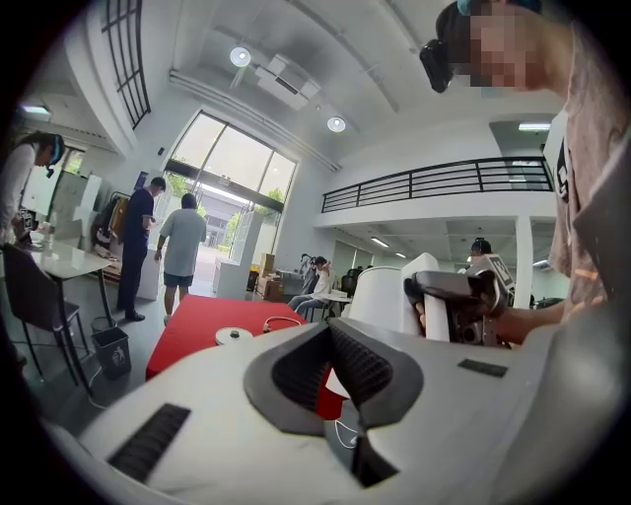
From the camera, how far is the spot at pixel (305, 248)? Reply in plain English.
The distance from the camera to the spot at pixel (305, 248) is 4.46 m.
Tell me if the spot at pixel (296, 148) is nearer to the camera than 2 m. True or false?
false
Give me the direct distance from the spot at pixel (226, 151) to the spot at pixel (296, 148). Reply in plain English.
The 3D distance between the spot at pixel (226, 151) and the spot at pixel (296, 148) comes to 2.03 m.
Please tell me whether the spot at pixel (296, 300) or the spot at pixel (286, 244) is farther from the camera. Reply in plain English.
Of the spot at pixel (296, 300) and the spot at pixel (286, 244), the one farther from the camera is the spot at pixel (286, 244).
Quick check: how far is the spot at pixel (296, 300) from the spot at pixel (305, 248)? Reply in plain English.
The spot at pixel (305, 248) lies at a distance from the spot at pixel (296, 300) of about 2.35 m.
